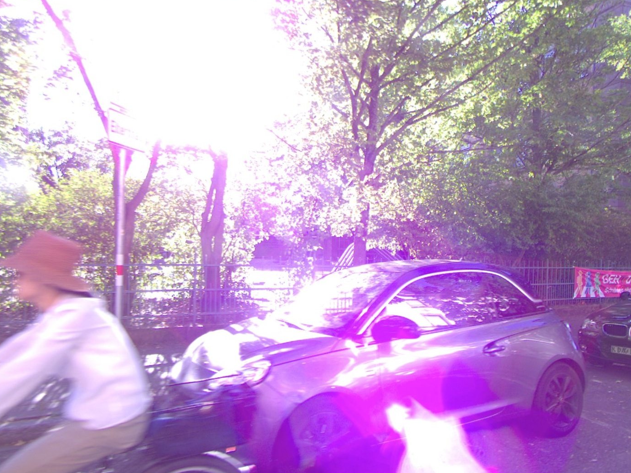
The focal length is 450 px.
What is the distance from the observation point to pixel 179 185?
31.2 feet

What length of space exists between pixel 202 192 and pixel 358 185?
3.29m

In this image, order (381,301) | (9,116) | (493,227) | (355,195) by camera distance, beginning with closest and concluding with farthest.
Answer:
1. (381,301)
2. (355,195)
3. (493,227)
4. (9,116)

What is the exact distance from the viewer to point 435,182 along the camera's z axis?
925 cm

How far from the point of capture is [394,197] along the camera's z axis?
11098mm

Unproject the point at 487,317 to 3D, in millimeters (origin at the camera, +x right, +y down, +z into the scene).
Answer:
(1382, 627, 3636)

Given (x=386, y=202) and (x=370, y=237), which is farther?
(x=370, y=237)

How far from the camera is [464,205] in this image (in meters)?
9.38

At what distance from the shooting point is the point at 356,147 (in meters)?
9.41

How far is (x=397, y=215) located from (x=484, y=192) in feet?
6.44

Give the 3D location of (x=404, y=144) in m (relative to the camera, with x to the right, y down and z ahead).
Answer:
(2.15, -2.12, 10.90)

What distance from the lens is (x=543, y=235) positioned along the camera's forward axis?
1059 cm

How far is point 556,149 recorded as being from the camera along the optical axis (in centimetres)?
1218

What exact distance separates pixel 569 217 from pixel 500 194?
310cm

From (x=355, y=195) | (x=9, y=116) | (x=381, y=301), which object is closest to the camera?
(x=381, y=301)

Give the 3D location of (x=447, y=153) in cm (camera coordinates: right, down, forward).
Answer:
(325, -197, 1122)

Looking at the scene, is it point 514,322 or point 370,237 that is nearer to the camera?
point 514,322

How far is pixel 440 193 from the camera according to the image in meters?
9.63

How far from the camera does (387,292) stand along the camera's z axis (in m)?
3.25

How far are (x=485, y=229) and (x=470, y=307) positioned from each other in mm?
6994

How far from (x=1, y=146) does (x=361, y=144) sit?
1586 cm

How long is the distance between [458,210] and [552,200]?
2169 mm

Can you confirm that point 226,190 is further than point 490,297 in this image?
Yes
